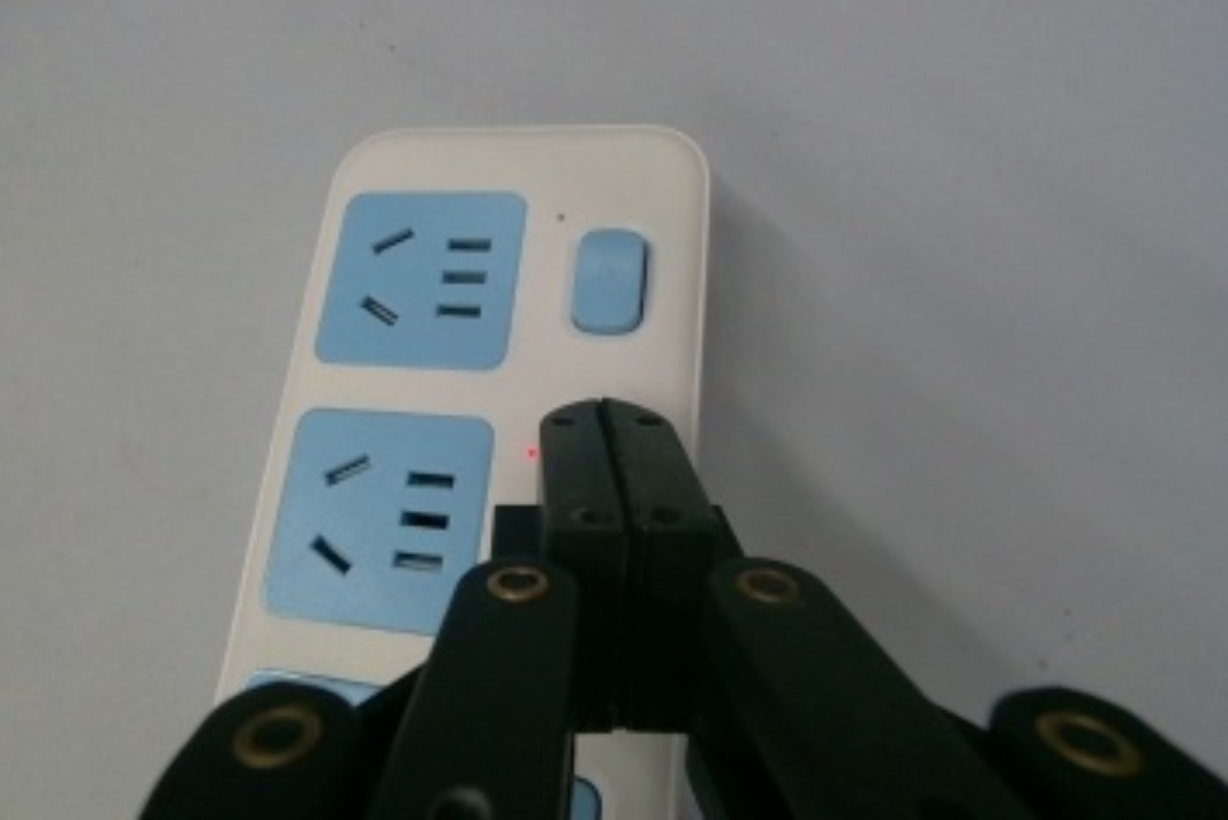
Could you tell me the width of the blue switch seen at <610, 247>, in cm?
~1.1 centimeters
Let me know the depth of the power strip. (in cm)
~12.5 centimeters
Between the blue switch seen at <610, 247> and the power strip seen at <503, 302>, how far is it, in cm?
~2.0 centimeters
